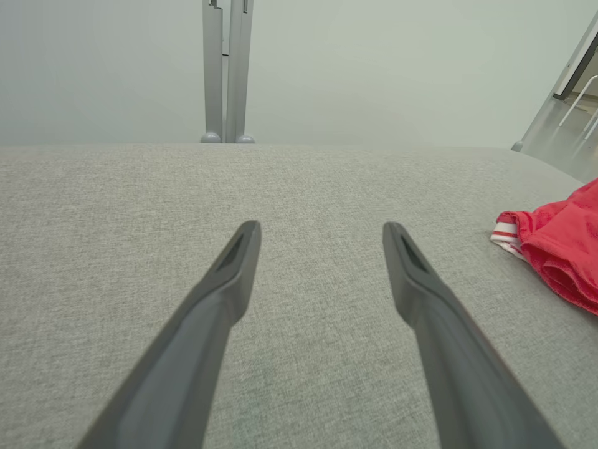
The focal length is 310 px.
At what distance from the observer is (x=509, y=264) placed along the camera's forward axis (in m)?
0.242

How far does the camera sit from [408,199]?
29.3 centimetres

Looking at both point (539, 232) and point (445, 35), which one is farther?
point (445, 35)

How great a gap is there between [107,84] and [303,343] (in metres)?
0.573

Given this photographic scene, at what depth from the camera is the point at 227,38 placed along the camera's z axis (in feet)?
1.742

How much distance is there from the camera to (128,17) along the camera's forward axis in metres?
0.467

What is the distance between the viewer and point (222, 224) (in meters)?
0.224

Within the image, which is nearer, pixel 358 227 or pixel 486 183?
pixel 358 227

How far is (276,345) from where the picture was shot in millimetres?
160

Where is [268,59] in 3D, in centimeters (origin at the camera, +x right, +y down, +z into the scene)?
(-5.8, -31.4, 56.7)

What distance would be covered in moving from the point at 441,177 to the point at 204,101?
46.6 cm

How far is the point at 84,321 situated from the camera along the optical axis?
0.505ft

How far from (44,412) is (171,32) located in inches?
22.03

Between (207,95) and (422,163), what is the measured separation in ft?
1.400

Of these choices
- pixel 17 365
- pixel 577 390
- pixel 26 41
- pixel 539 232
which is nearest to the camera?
pixel 17 365

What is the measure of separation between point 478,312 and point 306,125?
0.572 metres

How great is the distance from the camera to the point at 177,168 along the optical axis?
0.281m

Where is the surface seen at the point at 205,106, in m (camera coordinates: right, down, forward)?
(-0.184, -0.233, 0.595)

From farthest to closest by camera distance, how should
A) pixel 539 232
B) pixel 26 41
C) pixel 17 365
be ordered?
1. pixel 26 41
2. pixel 539 232
3. pixel 17 365

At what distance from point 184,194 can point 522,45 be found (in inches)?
37.08

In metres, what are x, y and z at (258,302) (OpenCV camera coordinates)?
(-0.023, 0.045, 0.177)

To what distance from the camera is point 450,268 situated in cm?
22.5

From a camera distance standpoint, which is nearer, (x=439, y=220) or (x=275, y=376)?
(x=275, y=376)
